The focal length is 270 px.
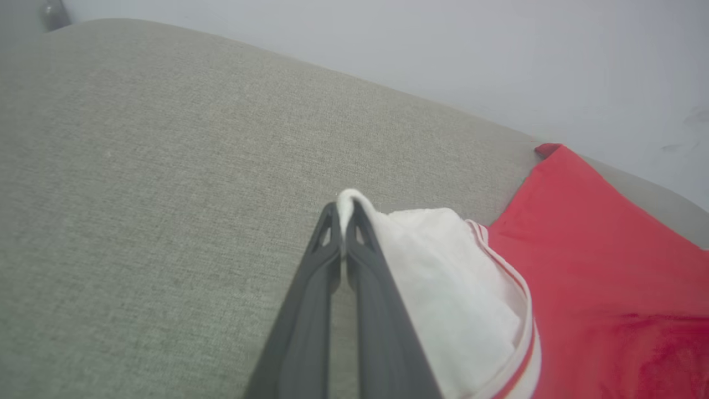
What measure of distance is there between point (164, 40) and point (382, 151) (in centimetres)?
29.3

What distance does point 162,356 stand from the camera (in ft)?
0.393

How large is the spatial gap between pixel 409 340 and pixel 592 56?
0.688 m

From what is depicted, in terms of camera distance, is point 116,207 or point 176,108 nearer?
point 116,207

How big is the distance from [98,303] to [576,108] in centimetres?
78.6

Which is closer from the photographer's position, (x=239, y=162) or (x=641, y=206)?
(x=239, y=162)

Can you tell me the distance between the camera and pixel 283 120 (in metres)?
0.254

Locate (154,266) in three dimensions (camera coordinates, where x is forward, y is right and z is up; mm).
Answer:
(142, -106, -41)

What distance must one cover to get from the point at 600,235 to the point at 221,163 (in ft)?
1.169

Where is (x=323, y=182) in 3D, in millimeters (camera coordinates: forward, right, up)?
(213, -23, 5)

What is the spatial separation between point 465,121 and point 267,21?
1.379 ft

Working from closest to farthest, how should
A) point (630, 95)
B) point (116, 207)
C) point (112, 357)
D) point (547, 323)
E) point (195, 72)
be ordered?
1. point (112, 357)
2. point (116, 207)
3. point (547, 323)
4. point (195, 72)
5. point (630, 95)

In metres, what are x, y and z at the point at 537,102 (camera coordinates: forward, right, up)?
(0.574, 0.394, 0.185)

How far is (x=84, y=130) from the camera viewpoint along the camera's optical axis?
18.8cm

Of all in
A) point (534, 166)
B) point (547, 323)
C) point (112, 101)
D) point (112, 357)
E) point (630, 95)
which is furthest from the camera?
point (630, 95)

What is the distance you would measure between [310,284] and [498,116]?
0.658 meters

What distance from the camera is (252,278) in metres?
0.152

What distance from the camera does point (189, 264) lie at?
148 millimetres

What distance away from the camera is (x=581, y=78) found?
20.84 inches

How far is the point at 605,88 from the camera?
53.7 centimetres

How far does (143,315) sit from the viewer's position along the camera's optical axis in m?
0.127

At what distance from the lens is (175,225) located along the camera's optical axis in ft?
0.524

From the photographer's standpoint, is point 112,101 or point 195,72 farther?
point 195,72
